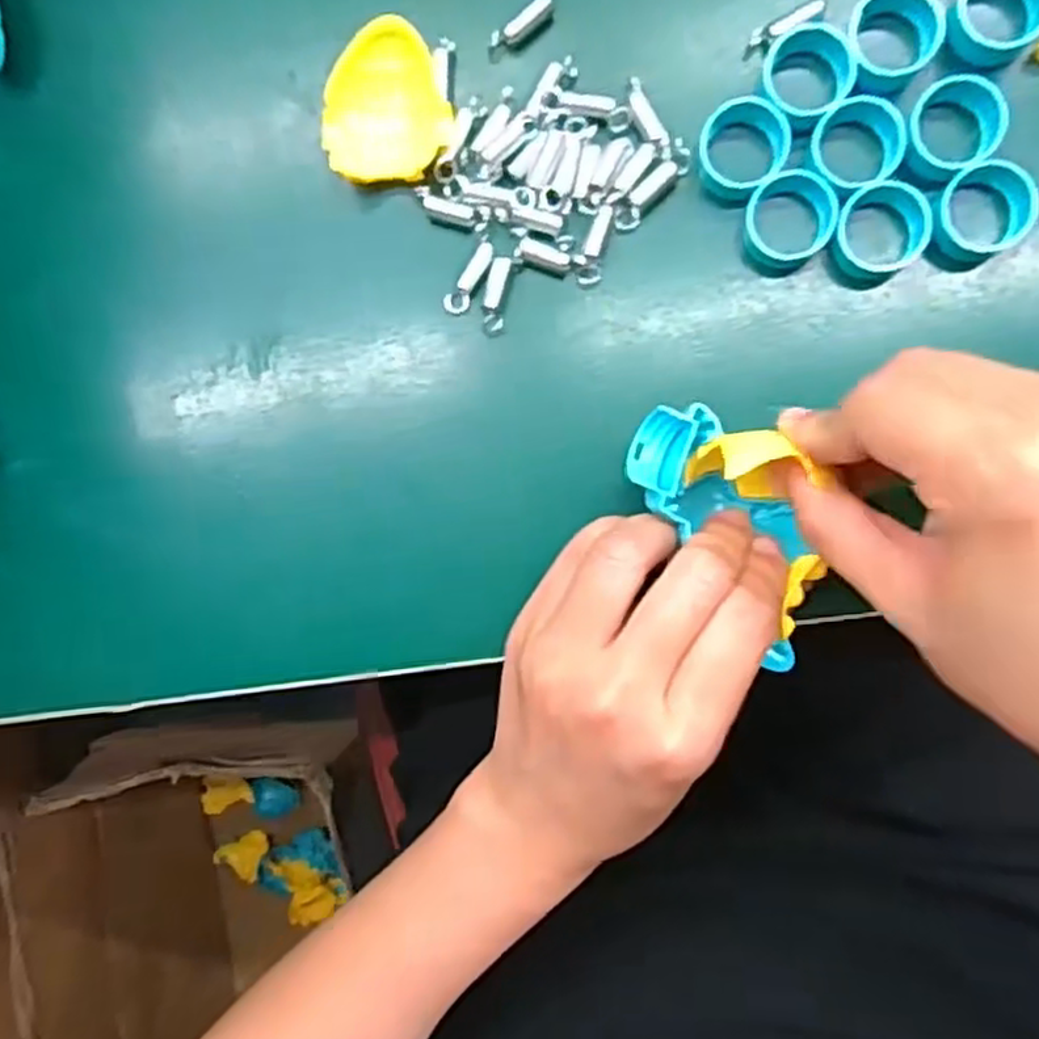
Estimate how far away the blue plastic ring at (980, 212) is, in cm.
25.3
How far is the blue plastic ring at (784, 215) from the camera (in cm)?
26.2
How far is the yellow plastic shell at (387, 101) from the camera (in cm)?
26.7
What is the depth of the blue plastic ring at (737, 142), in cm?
26.1
